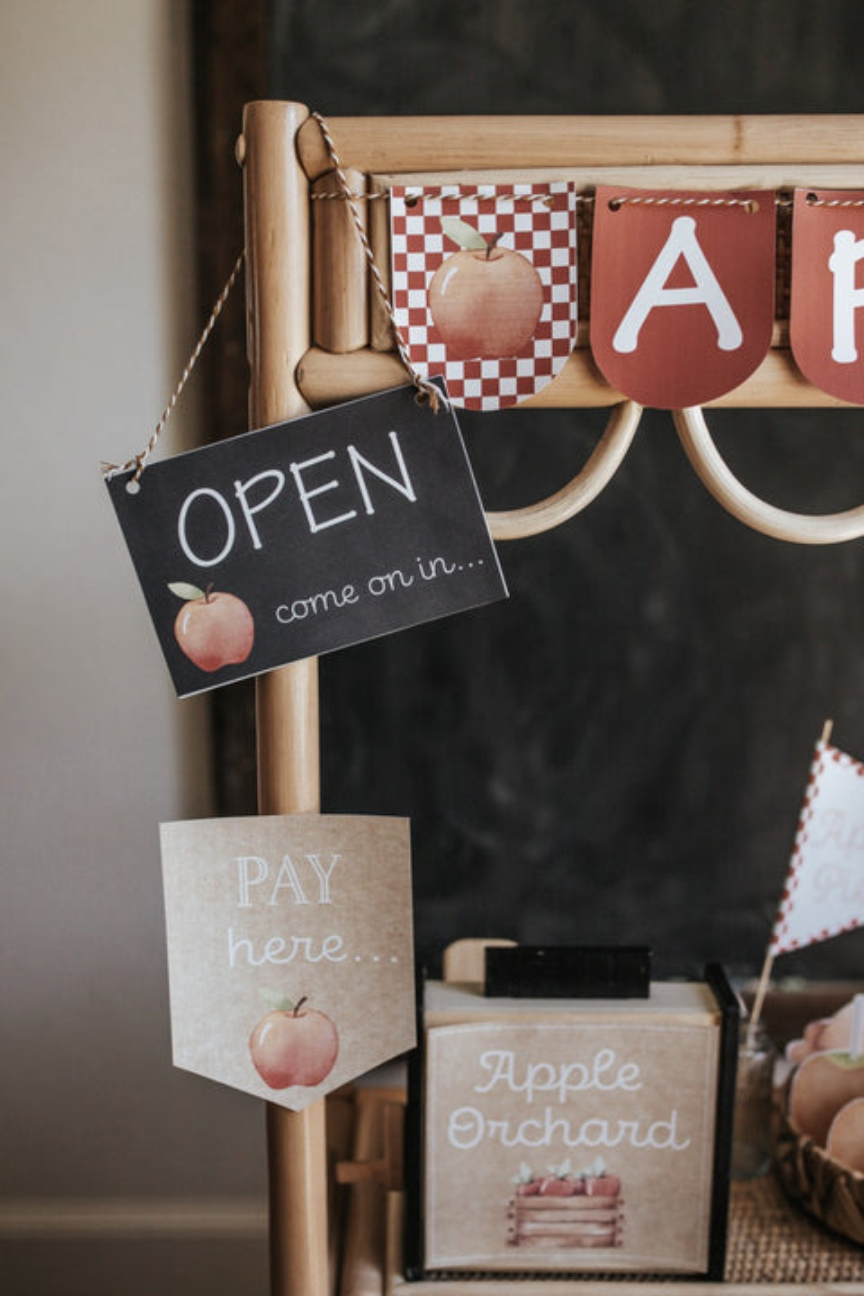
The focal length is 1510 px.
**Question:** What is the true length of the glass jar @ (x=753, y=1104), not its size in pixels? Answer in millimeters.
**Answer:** 104mm

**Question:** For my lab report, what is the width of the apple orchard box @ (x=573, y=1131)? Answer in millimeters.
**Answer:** 188mm

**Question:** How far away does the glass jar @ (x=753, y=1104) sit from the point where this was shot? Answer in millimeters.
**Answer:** 1012mm

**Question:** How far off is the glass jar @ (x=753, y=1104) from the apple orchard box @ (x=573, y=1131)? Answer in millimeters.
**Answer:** 224mm

